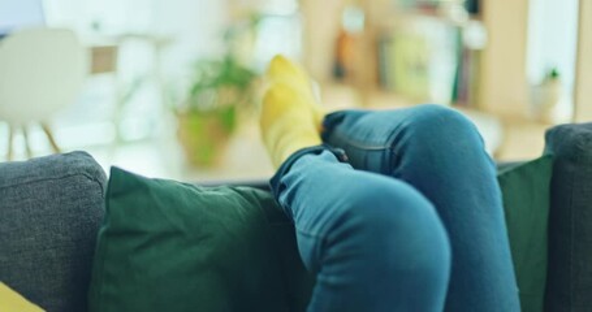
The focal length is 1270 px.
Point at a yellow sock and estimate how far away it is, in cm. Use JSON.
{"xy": [286, 122], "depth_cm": 321.9}
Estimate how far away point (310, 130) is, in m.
3.157
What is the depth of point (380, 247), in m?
2.370
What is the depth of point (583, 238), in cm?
292.3
